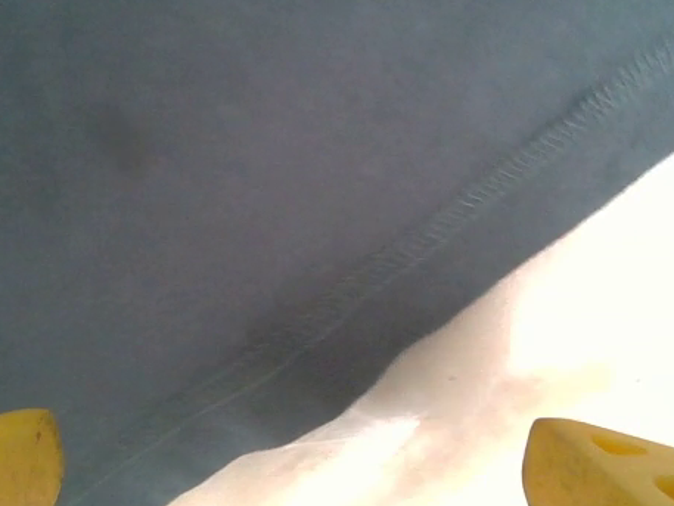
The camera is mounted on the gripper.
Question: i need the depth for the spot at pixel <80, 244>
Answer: I'd estimate 5.0 inches.

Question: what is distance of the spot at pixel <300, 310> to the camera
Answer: Close to 5.1 inches.

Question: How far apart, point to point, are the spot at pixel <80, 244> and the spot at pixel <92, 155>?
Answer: Somewhere around 0.8 inches.

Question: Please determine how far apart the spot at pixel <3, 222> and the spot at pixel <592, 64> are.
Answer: Just about 5.3 inches.

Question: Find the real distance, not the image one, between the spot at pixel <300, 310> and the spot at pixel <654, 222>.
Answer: My estimate is 3.0 inches.

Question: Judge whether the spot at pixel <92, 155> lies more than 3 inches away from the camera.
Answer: Yes.

